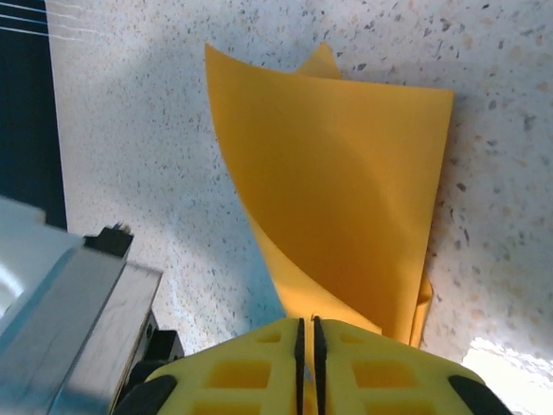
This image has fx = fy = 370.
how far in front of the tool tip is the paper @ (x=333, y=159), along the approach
50 mm
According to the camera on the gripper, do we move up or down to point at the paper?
Up
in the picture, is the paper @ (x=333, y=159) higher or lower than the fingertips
Higher
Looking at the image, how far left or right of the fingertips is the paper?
Right 8 mm
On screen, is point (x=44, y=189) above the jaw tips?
Yes
